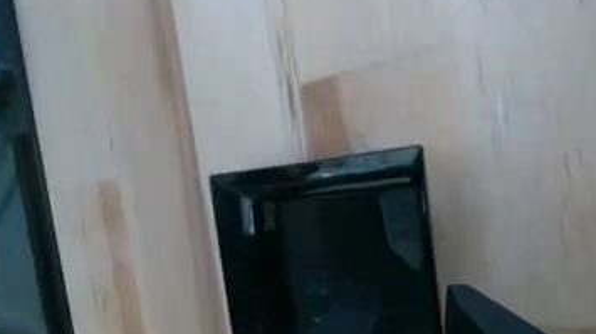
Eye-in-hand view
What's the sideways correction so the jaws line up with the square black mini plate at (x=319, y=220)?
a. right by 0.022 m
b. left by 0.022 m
b
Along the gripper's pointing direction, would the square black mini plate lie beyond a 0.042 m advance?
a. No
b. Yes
a
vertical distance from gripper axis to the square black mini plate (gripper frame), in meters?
Up by 0.008 m
